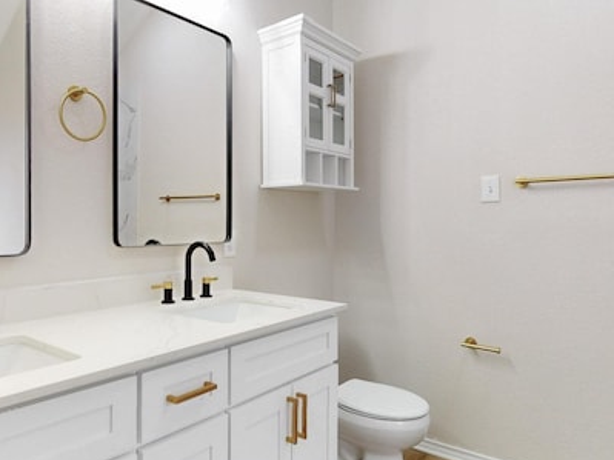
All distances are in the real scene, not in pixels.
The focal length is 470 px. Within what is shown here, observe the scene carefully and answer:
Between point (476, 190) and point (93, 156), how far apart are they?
63.2 inches

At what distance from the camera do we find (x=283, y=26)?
2013 mm

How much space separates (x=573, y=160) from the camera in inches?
76.2

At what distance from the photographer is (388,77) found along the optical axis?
2.42m

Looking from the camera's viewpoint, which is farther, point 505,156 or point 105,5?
point 505,156

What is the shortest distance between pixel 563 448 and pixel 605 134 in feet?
4.20

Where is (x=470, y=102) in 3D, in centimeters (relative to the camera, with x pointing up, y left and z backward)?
(59, -74, -218)

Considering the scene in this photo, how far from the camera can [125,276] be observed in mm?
1578

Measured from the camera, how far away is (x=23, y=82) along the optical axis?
4.25 ft

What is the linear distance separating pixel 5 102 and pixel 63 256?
46 cm

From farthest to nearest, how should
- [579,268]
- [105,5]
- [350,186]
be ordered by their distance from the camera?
[350,186] > [579,268] > [105,5]

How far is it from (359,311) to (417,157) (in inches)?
33.7

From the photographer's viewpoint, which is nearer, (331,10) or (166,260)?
(166,260)

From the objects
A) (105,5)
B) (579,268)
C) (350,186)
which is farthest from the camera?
(350,186)

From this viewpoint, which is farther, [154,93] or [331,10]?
[331,10]

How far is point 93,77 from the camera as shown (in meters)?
1.48

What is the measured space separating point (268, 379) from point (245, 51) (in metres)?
1.40

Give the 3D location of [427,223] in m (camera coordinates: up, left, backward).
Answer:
(0.03, -0.58, -2.30)

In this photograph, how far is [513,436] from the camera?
2.08m

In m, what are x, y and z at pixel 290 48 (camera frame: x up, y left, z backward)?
(0.78, 0.08, -2.02)

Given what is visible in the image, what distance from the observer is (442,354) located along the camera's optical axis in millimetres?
2260

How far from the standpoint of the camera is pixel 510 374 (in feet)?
6.87

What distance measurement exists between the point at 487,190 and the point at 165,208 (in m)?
1.40
